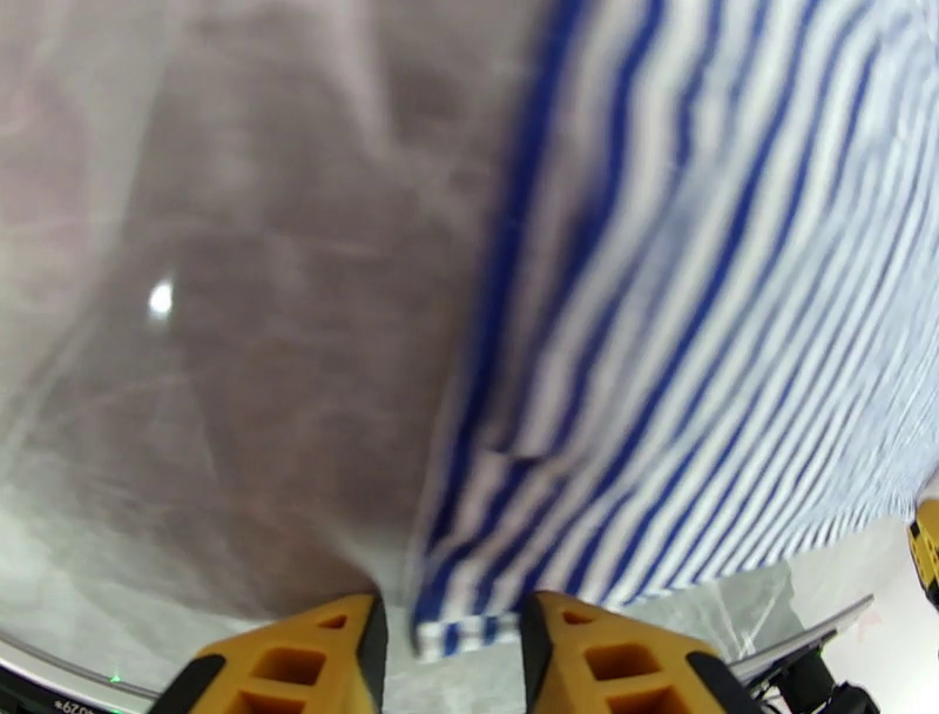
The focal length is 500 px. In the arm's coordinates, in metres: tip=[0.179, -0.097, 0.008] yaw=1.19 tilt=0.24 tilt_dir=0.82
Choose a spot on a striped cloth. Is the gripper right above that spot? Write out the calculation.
Striped cloth: at (693, 408)
Where the gripper would land: (469, 610)
Error right in the image: about 0.039 m
Error up in the image: about 0.042 m
Image right, in the arm's axes = (cos(yaw), sin(yaw)) = (cos(1.19), sin(1.19)) = (0.372, 0.928)
Image up, in the arm's axes = (-sin(yaw), cos(yaw)) = (-0.928, 0.372)
Move = error right * image right + error up * image up = 0.039 * (0.372, 0.928) + 0.042 * (-0.928, 0.372) = (-0.024, 0.052) m
Goal = tip + move = (0.179, -0.097) + (-0.024, 0.052) = (0.155, -0.045) m
Distance to move = sqrt((-0.024)^2 + 0.052^2) = 0.057 m
Lined up (within 0.02 m)? 0.057 >= 0.02, so no
